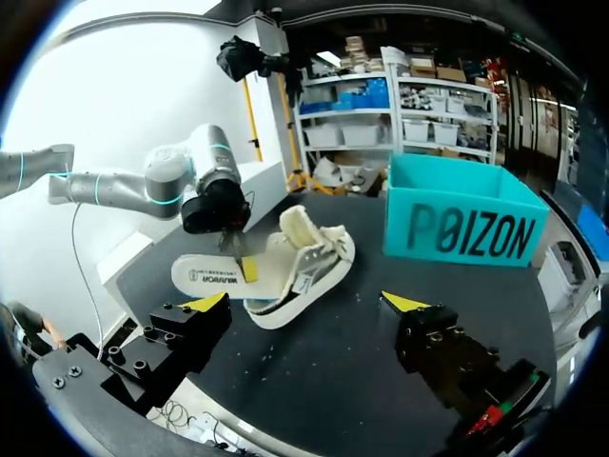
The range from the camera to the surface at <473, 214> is 27.4cm.
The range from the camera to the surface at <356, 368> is 22.0cm.
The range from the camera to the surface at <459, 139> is 156.9cm.
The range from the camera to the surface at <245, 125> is 203.4cm.
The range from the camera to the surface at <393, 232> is 37.3cm.
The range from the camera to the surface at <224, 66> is 110.4cm.
